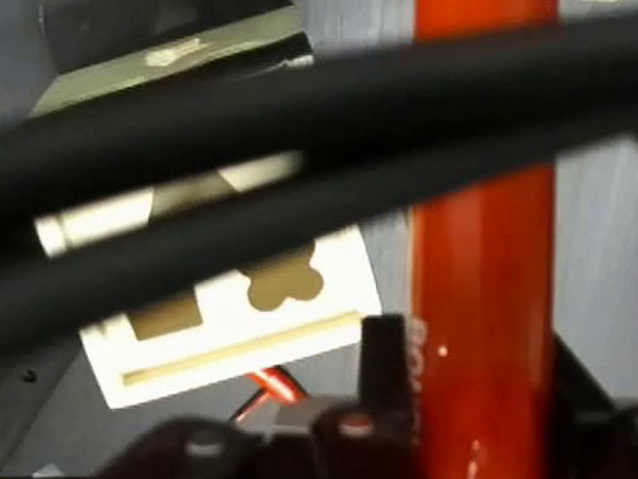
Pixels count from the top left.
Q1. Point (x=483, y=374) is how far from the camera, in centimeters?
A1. 14.3

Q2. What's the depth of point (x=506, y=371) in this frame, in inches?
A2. 5.6

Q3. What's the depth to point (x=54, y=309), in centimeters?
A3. 8.6

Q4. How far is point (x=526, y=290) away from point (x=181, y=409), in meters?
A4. 0.537

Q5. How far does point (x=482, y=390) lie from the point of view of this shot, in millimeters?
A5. 143

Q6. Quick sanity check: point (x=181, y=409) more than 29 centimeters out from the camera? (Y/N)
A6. Y

